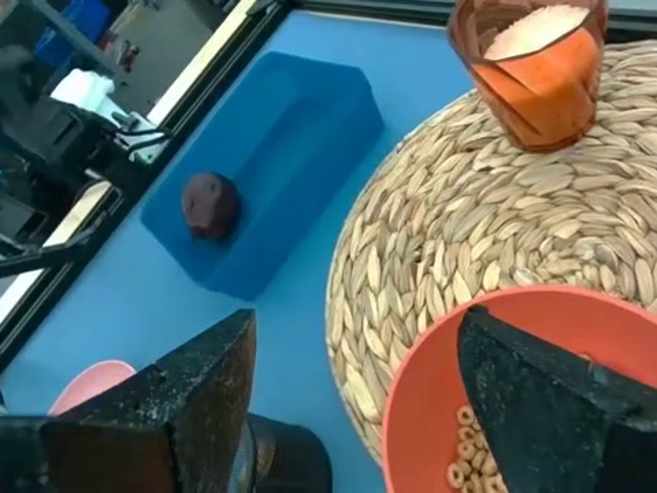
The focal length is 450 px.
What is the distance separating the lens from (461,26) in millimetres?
291

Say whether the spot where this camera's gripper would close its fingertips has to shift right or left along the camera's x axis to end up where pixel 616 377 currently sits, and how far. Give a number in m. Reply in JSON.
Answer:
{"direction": "right", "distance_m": 0.038}

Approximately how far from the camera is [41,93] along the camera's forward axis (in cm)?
39.8

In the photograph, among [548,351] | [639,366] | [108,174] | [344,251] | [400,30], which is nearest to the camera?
[548,351]

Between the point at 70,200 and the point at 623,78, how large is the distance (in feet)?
9.712

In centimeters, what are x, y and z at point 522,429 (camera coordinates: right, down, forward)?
(3.4, 3.2, 7.9)

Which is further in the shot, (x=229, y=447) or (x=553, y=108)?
(x=553, y=108)

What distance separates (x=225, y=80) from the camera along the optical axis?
2.181ft

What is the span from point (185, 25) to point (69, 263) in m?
3.095

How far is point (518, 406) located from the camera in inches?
3.14

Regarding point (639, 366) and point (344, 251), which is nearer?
point (639, 366)

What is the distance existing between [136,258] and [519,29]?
0.521 meters

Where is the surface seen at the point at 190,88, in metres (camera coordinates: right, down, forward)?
(-0.218, -0.251, 0.688)

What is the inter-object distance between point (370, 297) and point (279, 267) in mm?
118

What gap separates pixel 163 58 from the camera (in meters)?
3.110

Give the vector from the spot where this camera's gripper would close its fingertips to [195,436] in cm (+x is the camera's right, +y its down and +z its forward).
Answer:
(-2.7, 1.0, -4.4)

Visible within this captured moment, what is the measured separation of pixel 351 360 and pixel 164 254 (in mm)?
329

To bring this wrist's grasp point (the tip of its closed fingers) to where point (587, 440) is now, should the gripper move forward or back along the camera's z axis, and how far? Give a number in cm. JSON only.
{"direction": "back", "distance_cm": 4.6}

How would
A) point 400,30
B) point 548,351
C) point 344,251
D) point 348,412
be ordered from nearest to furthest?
point 548,351, point 348,412, point 344,251, point 400,30

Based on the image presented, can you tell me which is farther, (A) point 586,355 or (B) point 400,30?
(B) point 400,30

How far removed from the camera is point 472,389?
0.316ft

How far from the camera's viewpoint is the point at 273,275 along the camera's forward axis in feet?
1.453

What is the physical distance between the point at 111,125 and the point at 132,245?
0.172m

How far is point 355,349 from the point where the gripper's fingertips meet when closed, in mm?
247

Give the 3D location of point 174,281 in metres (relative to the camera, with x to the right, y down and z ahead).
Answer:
(-0.187, 0.042, 0.528)

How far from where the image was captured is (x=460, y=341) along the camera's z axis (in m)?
0.104

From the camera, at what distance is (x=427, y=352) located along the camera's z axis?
0.244 m
